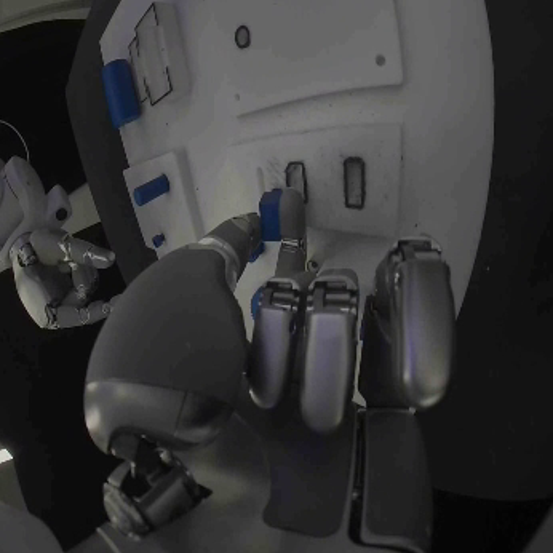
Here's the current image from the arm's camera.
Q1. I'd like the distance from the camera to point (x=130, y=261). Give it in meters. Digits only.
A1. 0.427

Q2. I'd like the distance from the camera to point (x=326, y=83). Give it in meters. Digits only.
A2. 0.095

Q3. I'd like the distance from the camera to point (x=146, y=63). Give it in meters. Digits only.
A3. 0.134

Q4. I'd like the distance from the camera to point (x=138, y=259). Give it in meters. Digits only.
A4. 0.392

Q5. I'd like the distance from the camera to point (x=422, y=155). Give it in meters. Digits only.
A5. 0.094

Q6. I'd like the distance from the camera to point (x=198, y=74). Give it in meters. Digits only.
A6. 0.135

